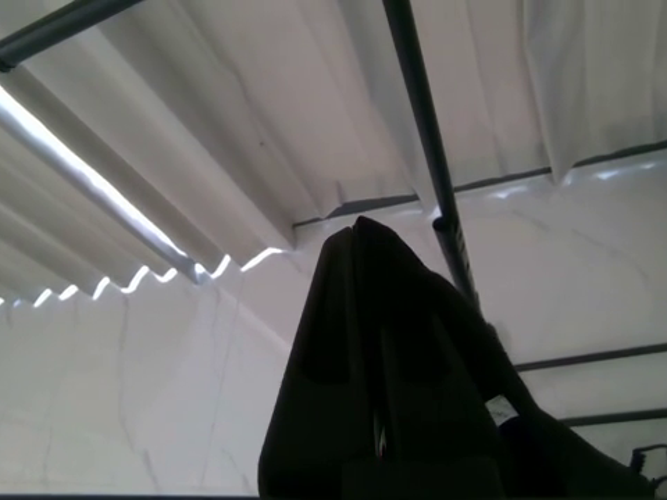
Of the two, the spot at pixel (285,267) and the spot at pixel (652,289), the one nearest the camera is the spot at pixel (652,289).
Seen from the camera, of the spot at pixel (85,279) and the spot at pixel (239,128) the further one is the spot at pixel (85,279).
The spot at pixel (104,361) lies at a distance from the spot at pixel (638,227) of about 1.8 m.
